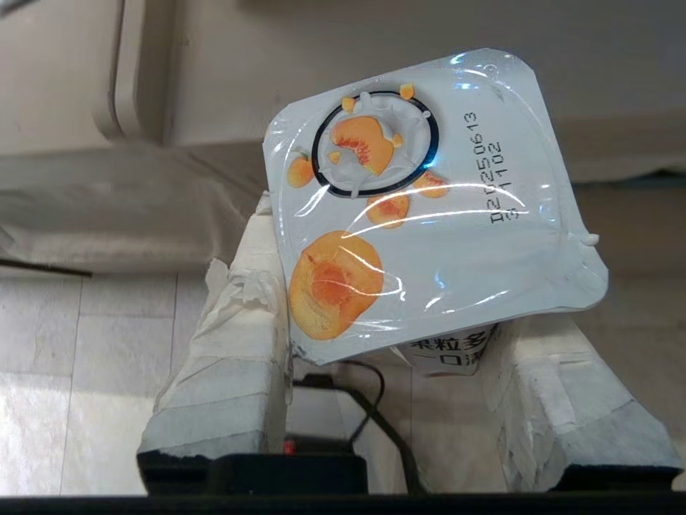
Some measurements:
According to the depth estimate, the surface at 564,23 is 23.3 centimetres from the camera.
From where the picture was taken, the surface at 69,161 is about 32.5 centimetres away.
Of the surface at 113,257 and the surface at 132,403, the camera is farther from the surface at 132,403.
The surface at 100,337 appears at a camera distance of 133.8 centimetres.
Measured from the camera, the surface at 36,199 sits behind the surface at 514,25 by 59.5 centimetres.
